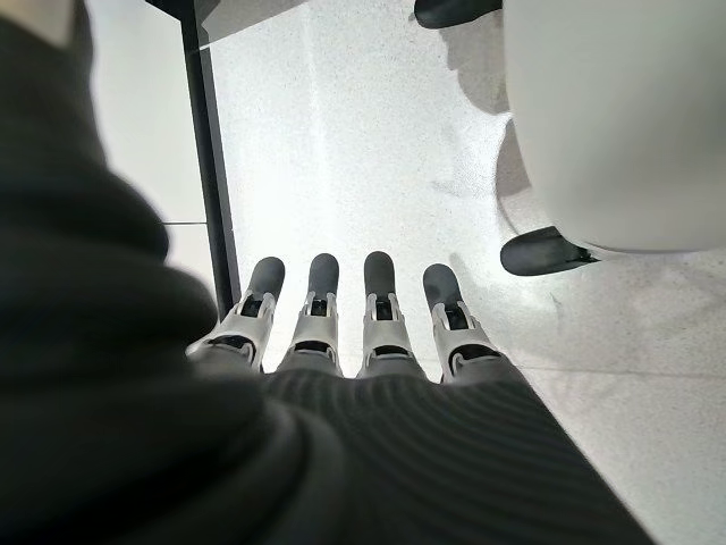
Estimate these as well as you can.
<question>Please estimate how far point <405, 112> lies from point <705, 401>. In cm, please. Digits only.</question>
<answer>53.1</answer>
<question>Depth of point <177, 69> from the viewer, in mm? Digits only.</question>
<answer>655</answer>
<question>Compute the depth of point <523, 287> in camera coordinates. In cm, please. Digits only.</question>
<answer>50.0</answer>
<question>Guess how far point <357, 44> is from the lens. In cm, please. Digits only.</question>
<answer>56.0</answer>
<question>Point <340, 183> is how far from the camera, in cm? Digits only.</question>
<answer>59.4</answer>
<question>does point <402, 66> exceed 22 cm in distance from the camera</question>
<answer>yes</answer>
